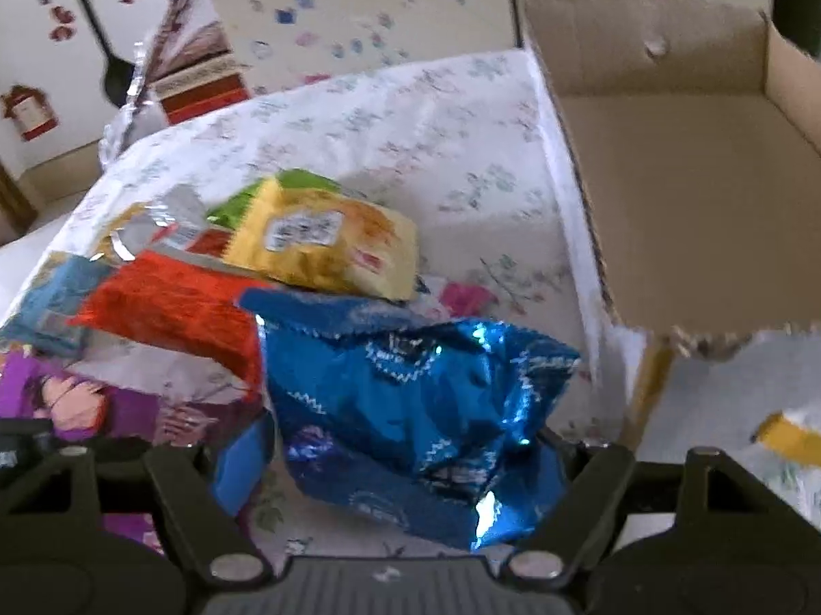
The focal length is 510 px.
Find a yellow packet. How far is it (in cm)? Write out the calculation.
Position in the image: (322, 240)
Edge pixels: (243, 221), (416, 265)
Size in the image = sqrt((416 - 243)^2 + (265 - 221)^2) = 179 px
Real size: about 8.5 cm
Distance from the camera = focal length * real size / size in the image = 510 * 8.5 / 179 = 24.2 cm
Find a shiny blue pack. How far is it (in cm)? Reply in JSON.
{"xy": [409, 419], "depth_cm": 12.0}
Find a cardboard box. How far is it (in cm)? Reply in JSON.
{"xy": [751, 228], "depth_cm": 21.1}
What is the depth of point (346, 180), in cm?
32.7
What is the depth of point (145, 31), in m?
0.866
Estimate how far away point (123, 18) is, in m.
0.840
